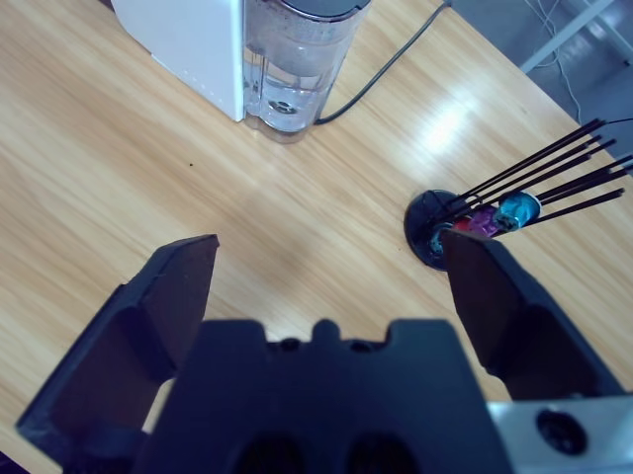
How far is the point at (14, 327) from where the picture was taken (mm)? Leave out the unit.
251
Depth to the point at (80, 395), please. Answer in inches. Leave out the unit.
2.2
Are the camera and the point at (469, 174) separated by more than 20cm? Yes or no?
yes
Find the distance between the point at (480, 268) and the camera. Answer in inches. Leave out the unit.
3.6
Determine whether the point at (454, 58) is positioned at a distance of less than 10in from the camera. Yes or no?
no
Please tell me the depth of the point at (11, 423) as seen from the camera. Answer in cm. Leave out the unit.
23.3
